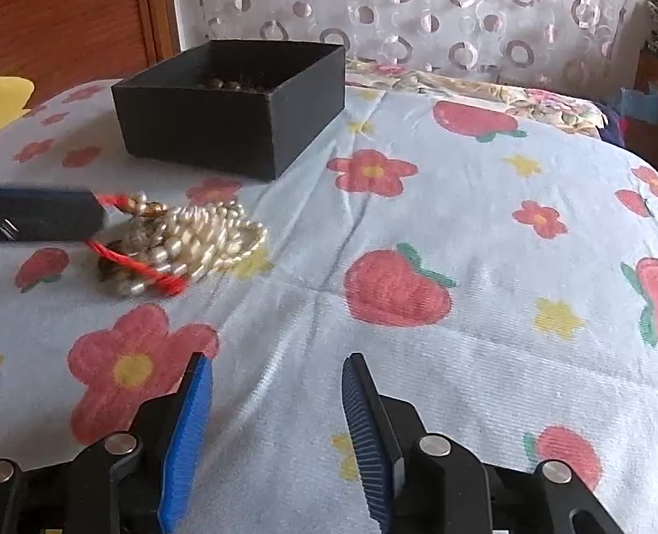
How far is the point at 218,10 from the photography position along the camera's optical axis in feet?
6.240

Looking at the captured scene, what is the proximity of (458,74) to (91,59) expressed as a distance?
1.657 m

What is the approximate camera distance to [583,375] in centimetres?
14.8

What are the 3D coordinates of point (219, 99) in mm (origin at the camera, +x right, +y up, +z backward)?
(-60, 96, -218)

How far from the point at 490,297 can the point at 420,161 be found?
12.2 cm

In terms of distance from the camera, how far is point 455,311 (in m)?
0.174

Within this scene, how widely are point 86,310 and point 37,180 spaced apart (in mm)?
170

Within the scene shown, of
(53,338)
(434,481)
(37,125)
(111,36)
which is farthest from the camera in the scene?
(111,36)

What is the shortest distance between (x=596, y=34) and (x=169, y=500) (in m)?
2.241

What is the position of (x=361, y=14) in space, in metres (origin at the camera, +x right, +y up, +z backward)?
(0.193, 1.231, -1.778)

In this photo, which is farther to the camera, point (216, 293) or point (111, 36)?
point (111, 36)

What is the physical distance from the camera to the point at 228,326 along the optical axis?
16.6cm

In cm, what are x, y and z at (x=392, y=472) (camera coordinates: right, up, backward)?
(1.3, -4.0, -7.5)

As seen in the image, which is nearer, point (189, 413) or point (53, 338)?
point (189, 413)

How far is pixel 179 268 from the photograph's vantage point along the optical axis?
0.175 m

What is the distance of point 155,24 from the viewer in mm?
1163

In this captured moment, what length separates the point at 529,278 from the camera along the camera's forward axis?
189 millimetres

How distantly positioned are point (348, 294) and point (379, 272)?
0.021 meters

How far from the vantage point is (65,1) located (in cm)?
77.8

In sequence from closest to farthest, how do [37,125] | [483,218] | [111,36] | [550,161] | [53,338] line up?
[53,338], [483,218], [550,161], [37,125], [111,36]

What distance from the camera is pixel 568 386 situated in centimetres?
14.4

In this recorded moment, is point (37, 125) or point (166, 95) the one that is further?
point (37, 125)

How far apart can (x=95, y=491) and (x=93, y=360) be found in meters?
0.106
